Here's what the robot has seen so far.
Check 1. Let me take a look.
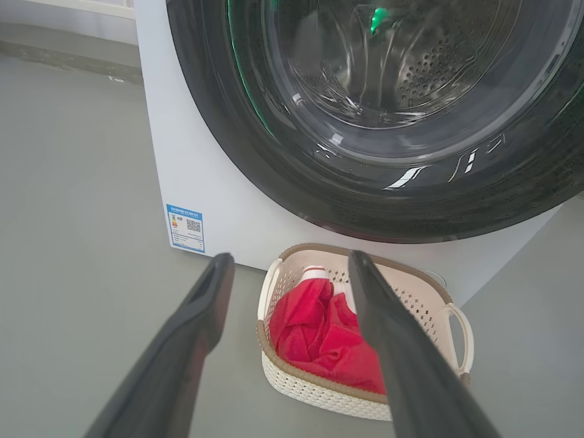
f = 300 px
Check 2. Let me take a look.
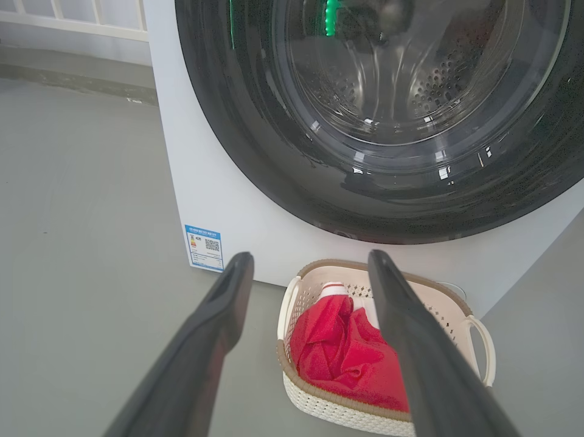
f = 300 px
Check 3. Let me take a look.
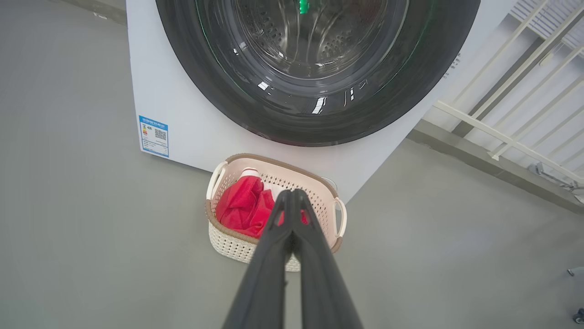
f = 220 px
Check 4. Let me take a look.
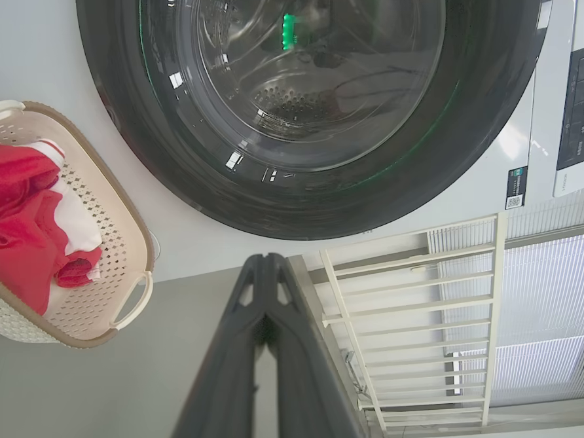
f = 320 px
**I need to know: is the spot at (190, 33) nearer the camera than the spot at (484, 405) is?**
yes

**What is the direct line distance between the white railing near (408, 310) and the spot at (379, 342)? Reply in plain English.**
About 32.2 cm.

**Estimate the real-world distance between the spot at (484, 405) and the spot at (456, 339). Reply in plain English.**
They're about 63.8 cm apart.

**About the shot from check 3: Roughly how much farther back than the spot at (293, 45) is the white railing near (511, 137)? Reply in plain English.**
Something like 98.4 cm.

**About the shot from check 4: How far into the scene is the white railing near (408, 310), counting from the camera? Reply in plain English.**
Maybe 190.7 cm.

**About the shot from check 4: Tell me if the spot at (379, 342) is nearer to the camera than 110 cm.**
no

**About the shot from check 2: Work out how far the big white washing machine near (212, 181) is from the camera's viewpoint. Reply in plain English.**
The camera is 46.5 cm from the big white washing machine near (212, 181).

